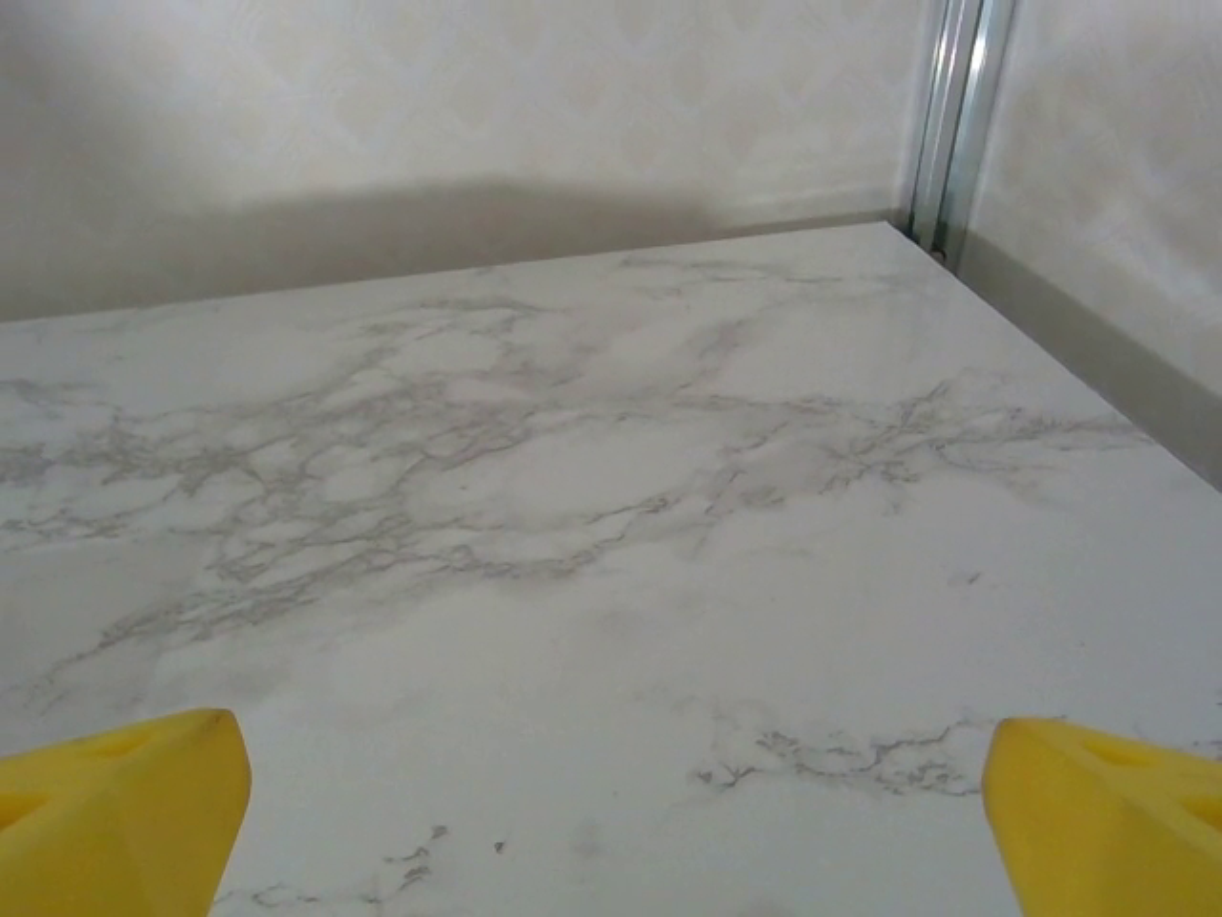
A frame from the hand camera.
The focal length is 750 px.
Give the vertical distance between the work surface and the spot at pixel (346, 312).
It's 0.0 in up.

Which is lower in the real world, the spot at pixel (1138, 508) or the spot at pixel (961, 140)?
It's the spot at pixel (1138, 508).

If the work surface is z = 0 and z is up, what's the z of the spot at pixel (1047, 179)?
It's 1.7 in up.

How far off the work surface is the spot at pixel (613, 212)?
Its height is 0.6 in.

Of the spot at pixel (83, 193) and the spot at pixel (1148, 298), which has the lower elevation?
The spot at pixel (1148, 298) is lower.

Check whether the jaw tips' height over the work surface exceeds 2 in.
yes

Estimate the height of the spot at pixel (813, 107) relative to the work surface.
Its height is 2.6 in.

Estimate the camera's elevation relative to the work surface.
It's 7.0 in up.

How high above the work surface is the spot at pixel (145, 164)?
It's 2.8 in up.

